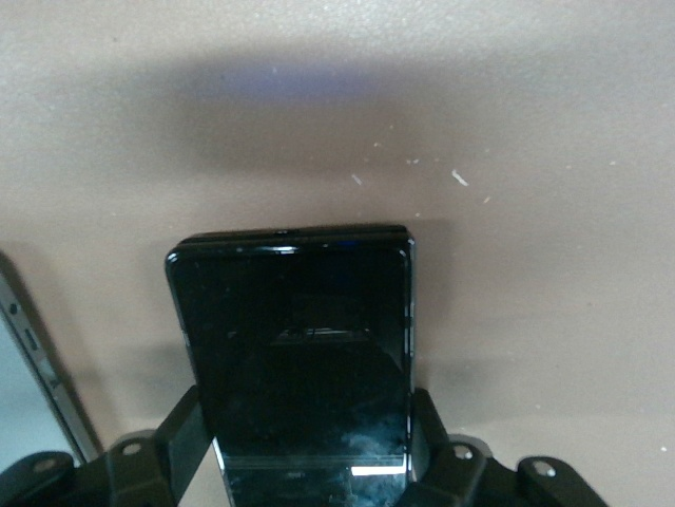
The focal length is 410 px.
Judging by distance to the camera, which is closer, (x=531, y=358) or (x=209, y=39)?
(x=209, y=39)

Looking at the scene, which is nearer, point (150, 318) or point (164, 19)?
point (164, 19)

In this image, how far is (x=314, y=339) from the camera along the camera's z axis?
0.408 ft

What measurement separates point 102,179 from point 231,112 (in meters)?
0.044

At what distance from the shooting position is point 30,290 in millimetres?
135

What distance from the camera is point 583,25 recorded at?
9.8 centimetres

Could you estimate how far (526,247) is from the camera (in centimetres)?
12.2

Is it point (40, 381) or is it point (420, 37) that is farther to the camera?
point (40, 381)

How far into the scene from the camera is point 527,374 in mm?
141

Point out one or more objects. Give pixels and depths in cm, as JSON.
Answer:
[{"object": "black phone", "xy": [295, 338], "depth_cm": 12.4}]

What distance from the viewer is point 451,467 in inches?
4.05

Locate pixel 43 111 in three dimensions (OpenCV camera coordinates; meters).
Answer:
(-0.082, -0.039, 0.111)

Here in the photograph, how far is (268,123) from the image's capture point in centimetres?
11.0

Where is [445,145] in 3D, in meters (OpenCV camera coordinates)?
(0.029, -0.030, 0.111)

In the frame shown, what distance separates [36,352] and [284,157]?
0.369ft

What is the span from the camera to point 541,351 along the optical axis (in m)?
0.137

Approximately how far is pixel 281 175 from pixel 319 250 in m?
0.024

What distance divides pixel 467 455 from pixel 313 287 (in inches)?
2.40
